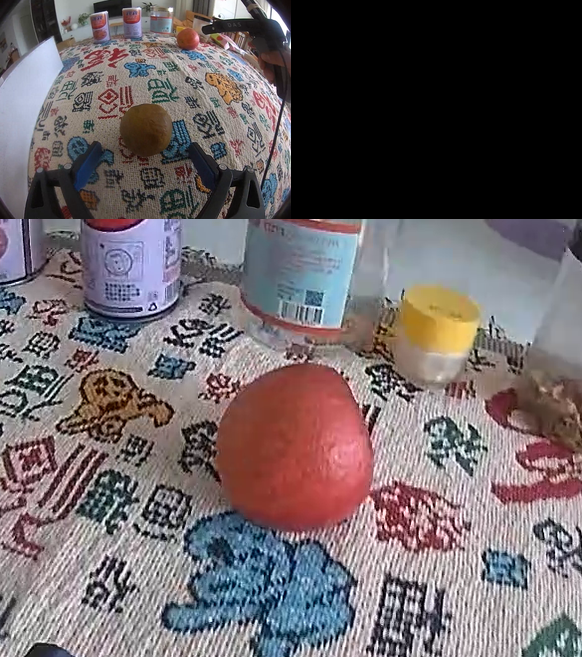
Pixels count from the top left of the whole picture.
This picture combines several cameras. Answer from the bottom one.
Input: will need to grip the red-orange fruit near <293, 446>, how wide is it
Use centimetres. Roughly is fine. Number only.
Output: 6
